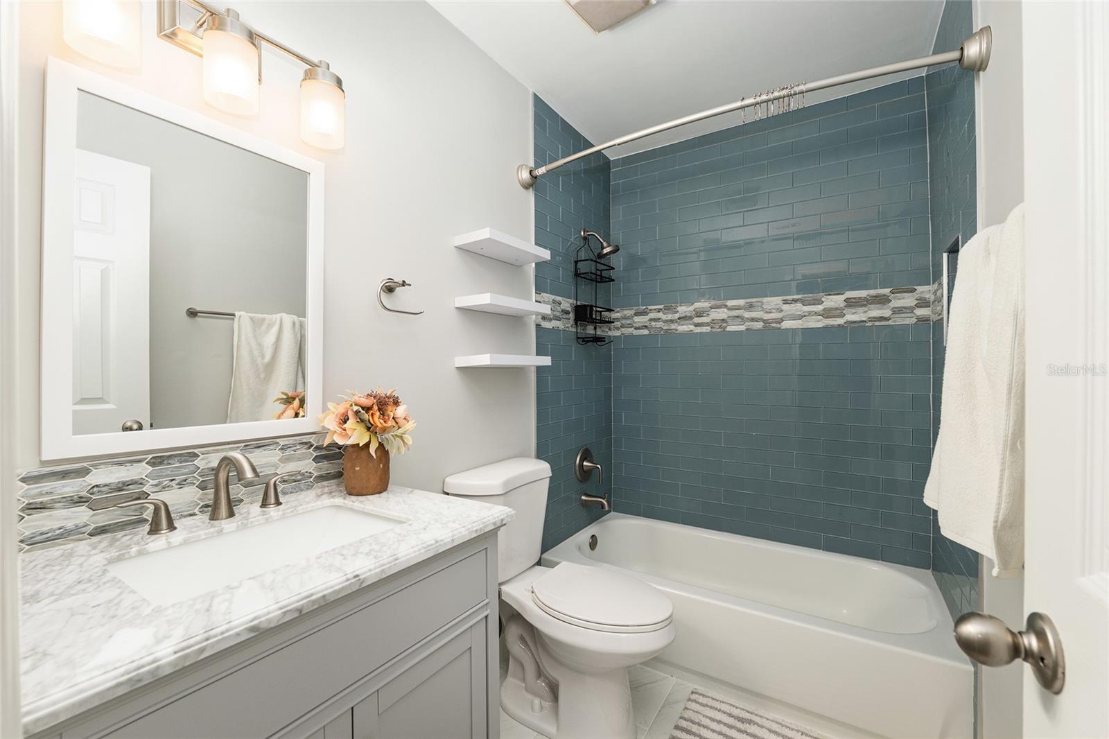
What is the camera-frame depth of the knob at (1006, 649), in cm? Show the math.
Edges: (955, 621), (1065, 667)
True span across the view ~ 11.7 cm
Span in pixels = sqrt((1065 - 955)**2 + (667 - 621)**2) = 119 px
Focal length ~ 430 px
Depth = focal length * true span / span in pixels = 430 * 11.7 / 119 = 42.3 cm
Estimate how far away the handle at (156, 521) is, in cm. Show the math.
Edges: (115, 506), (169, 506)
True span across the view ~ 10.3 cm
Span in pixels = 169 - 115 = 54 px
Depth = focal length * true span / span in pixels = 430 * 10.3 / 54 = 82.0 cm
